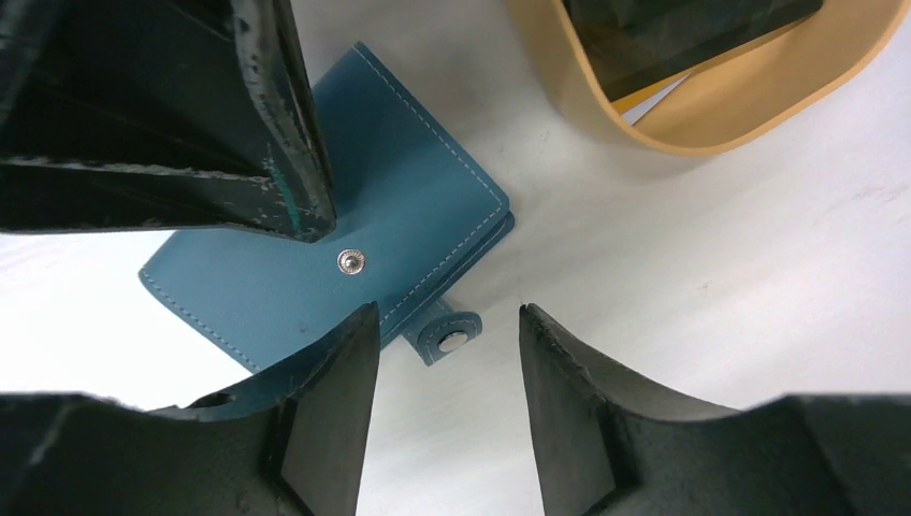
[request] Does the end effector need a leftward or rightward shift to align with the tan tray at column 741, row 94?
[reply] Right.
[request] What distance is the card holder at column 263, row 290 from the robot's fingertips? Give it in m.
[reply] 0.062 metres.
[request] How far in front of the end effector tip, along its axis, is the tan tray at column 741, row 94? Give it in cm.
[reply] 5.9 centimetres.
